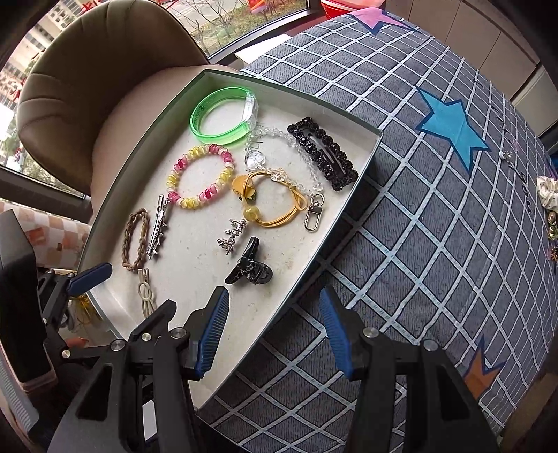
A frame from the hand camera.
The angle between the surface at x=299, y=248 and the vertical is 87 deg.
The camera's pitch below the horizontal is 77 deg.
